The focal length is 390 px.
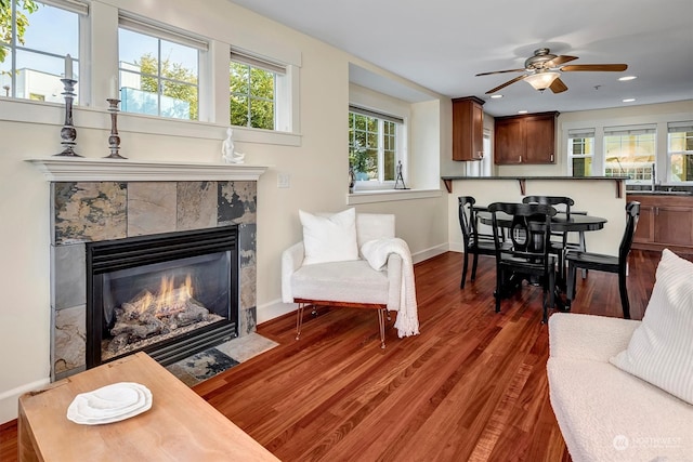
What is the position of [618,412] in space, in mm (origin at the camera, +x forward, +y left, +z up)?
(1119, -776, -519)

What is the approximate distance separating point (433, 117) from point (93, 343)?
4.84 meters

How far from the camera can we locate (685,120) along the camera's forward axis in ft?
19.8

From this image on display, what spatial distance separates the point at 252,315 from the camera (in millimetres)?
2855

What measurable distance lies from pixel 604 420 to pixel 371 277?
1641 millimetres

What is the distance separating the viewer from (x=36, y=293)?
1932 mm

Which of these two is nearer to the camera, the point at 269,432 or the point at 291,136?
the point at 269,432

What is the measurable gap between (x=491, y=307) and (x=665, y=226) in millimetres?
4084

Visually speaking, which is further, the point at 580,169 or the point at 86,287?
the point at 580,169

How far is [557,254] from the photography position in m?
3.83

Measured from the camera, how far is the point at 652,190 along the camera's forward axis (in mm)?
6102

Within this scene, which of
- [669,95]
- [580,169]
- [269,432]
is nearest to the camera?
[269,432]

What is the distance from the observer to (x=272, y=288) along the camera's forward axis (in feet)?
10.3

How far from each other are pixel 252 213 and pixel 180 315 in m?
0.84

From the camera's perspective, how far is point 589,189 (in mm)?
4793

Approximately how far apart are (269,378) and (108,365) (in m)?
0.90

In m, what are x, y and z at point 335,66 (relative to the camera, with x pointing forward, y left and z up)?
(3.61, 0.10, 1.51)

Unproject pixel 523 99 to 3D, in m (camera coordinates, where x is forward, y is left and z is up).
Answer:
(5.81, -2.62, 1.96)

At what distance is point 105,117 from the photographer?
2.12 m

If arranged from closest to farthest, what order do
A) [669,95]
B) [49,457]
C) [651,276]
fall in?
[49,457]
[651,276]
[669,95]

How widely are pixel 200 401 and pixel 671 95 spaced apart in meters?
7.21

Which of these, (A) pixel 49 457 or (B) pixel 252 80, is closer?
(A) pixel 49 457

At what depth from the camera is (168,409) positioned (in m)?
1.22
